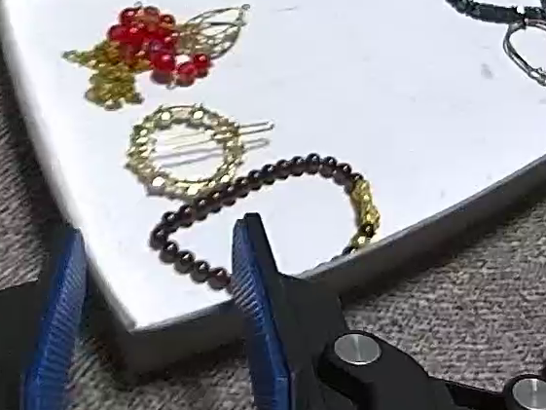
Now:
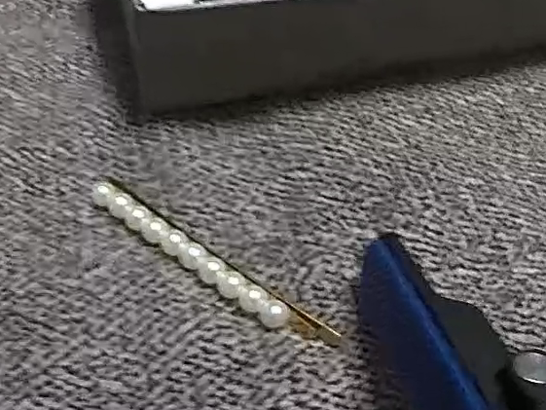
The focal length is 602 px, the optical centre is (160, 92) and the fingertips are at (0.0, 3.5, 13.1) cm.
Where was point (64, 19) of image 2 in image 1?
[15, 250]
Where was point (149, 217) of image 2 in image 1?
out of view
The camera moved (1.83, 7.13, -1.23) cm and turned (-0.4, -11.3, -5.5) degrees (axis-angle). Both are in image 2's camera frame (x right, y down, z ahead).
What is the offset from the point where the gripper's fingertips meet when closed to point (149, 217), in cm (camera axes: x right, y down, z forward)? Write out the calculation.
Match in image 1: out of view, so can't triangulate
Depth by eye ≈ 13.7 cm
Right of the camera = (x − centre x) × depth / focal length = (149 − 160) × 13.7 / 602 = -0.3 cm
Down from the camera = (y − centre y) × depth / focal length = (217 − 92) × 13.7 / 602 = 2.8 cm
Offset = (right, down, depth) − fingertips = (-0.3, 2.8, 13.7) − (0.0, 3.5, 13.1) = (-0.3, -0.7, 0.6) cm
Between the fingers? maybe
